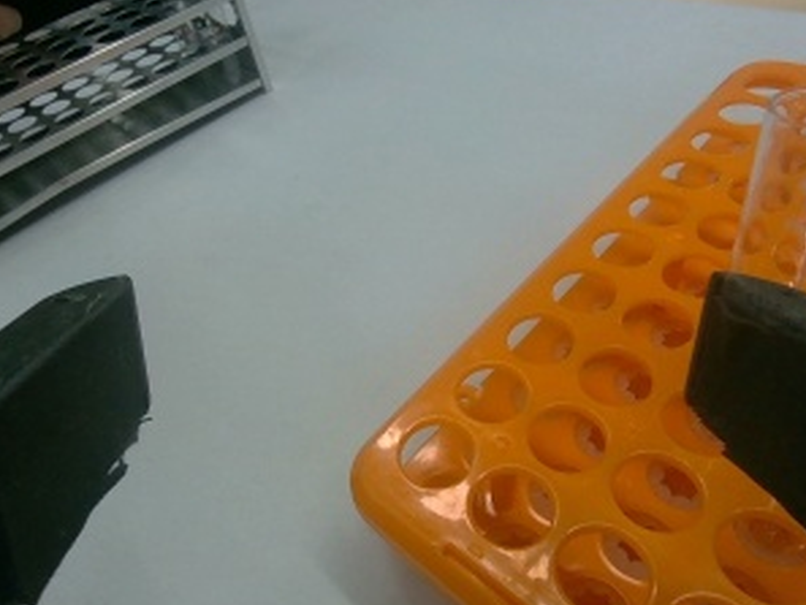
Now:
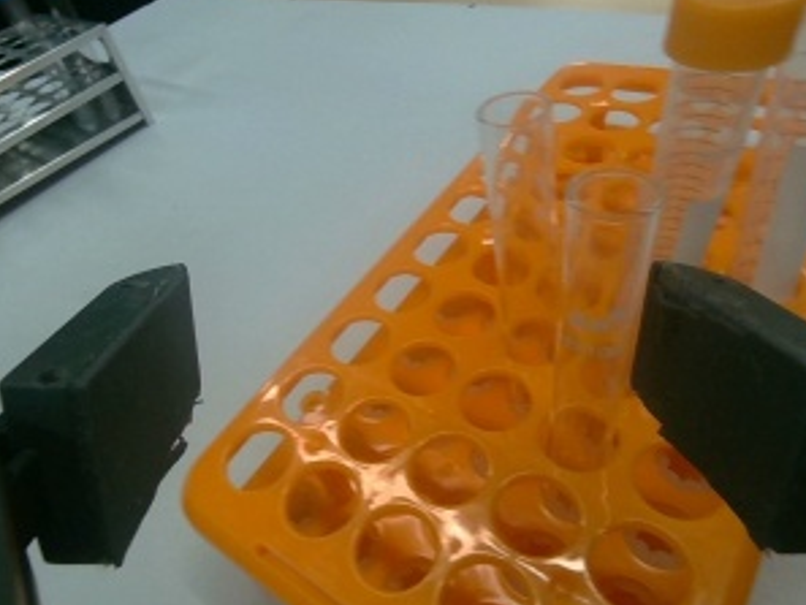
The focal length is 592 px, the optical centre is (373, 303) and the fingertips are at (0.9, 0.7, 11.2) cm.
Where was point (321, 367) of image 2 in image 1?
[499, 363]
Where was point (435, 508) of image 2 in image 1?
[643, 533]
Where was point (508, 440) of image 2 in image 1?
[724, 470]
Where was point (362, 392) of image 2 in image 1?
[548, 395]
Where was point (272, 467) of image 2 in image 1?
[449, 463]
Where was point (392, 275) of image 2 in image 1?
[569, 273]
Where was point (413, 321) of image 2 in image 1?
[600, 324]
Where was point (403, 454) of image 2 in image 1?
[600, 468]
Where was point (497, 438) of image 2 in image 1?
[712, 465]
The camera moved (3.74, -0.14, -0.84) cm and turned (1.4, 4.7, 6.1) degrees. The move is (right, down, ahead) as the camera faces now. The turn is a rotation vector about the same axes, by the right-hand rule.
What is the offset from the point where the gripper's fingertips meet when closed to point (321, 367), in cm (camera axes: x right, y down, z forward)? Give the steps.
Same point in image 1: (499, 363)
Lens distortion: small
With the camera's turn undone = (499, 363) rotated by (-1.4, -4.7, -6.1) degrees = (456, 366)
Parallax in x = 456 - 321 = 135 px
Pixels from centre = 456 - 373 = 83 px
Depth = (focal length * move right - pixels from centre * move ahead) / parallax = (592 * 3.74 - 83 * (-0.84)) / 135 = (2214.08 - (-69.72)) / 135 = 2283.8 / 135 = 16.9 cm
Right of the camera = (x - centre x) * depth / focal length = (321 - 373) * 16.9 / 592 = -1.5 cm
Down from the camera = (y - centre y) * depth / focal length = (367 - 303) * 16.9 / 592 = 1.8 cm
Offset = (right, down, depth) - fingertips = (-1.5, 1.8, 16.9) - (0.9, 0.7, 11.2) = (-2.4, 1.1, 5.7) cm
Would closing now pinch that exact spot? no
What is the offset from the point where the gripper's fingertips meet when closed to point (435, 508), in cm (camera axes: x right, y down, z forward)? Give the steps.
Same point in image 1: (643, 533)
Lens distortion: small
With the camera's turn undone = (643, 533) rotated by (-1.4, -4.7, -6.1) degrees = (611, 515)
Parallax in x = 611 - 435 = 176 px
Pixels from centre = 611 - 373 = 238 px
Depth = (focal length * move right - pixels from centre * move ahead) / parallax = (592 * 3.74 - 238 * (-0.84)) / 176 = (2214.08 - (-199.92)) / 176 = 2414 / 176 = 13.7 cm
Right of the camera = (x - centre x) * depth / focal length = (435 - 373) * 13.7 / 592 = 1.4 cm
Down from the camera = (y - centre y) * depth / focal length = (508 - 303) * 13.7 / 592 = 4.7 cm
Offset = (right, down, depth) - fingertips = (1.4, 4.7, 13.7) - (0.9, 0.7, 11.2) = (0.5, 4.0, 2.5) cm
Would closing now pinch that exact spot? no
